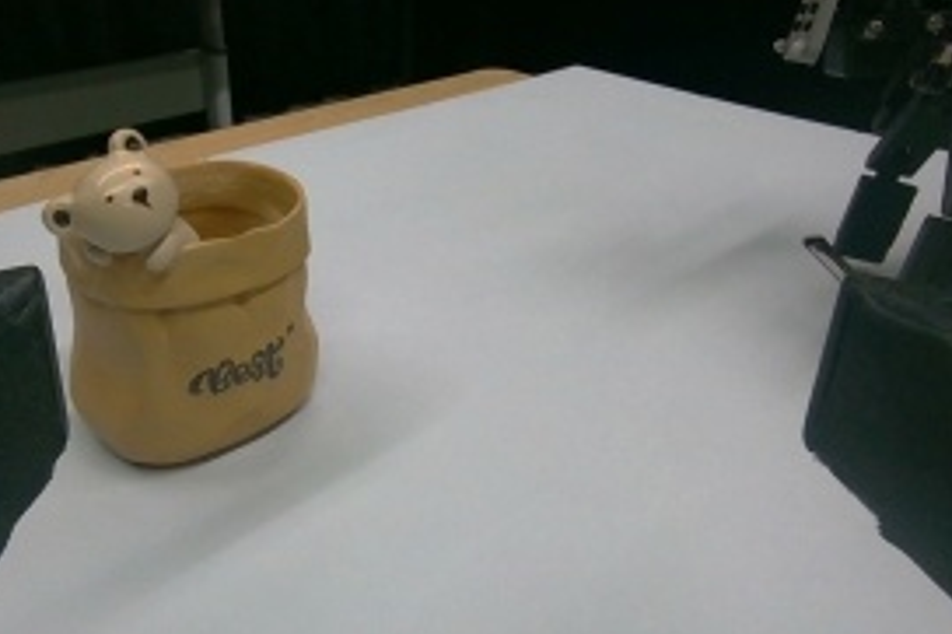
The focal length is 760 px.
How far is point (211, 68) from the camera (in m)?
1.88
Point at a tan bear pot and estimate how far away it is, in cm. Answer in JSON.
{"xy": [187, 313], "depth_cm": 22.4}
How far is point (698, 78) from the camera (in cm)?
118.2
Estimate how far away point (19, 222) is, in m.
0.41
